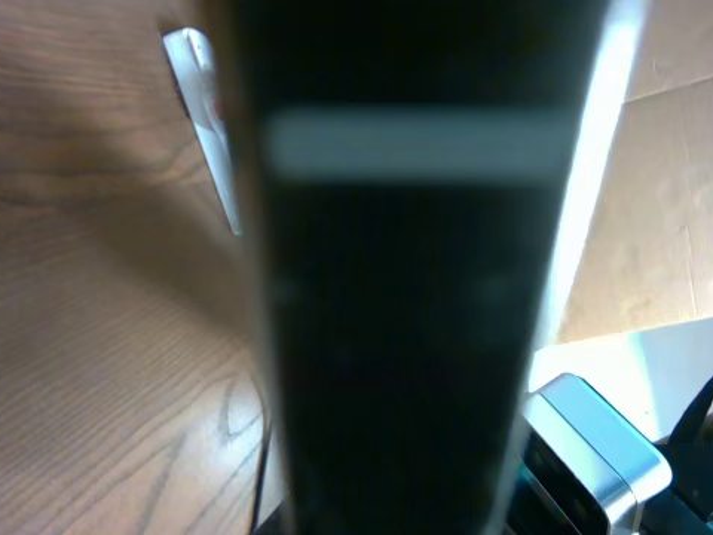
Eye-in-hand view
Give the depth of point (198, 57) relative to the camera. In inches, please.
19.1

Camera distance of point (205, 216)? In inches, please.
19.0

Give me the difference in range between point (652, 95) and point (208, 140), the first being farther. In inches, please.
9.9

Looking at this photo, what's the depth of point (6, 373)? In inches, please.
10.4

